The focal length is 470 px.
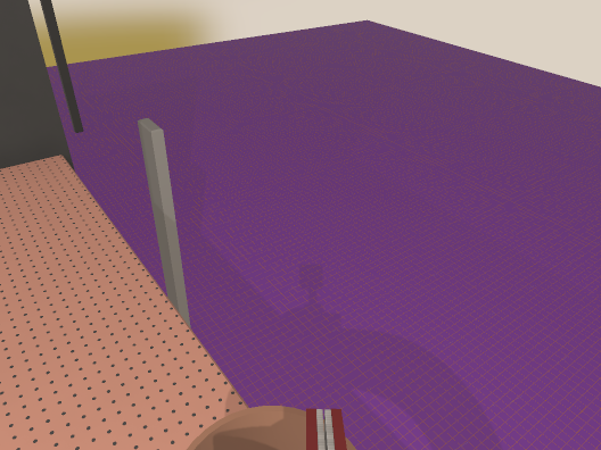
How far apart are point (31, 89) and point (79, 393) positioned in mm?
433

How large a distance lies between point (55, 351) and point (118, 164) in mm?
2406

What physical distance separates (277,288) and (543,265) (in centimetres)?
113.9

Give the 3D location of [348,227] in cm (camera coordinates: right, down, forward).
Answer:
(22.3, 1.5, 219.2)

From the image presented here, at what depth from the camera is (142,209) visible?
7.362 feet

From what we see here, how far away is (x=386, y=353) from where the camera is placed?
1587 mm

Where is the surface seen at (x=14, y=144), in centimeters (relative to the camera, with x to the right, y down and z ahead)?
(-38.0, -10.6, 62.1)

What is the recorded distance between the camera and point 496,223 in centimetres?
227.6

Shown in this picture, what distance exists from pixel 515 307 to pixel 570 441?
0.547 m

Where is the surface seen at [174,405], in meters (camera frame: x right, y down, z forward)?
(-0.094, 0.135, 0.345)

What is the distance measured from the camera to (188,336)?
1.314 ft

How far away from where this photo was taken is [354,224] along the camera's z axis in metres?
2.217

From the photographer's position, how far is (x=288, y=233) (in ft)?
7.004

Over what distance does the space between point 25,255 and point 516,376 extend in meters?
1.515

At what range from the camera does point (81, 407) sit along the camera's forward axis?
1.115 feet

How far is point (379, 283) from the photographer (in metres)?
1.882

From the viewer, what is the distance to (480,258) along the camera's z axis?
2045 mm

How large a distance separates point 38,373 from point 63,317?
2.38 inches
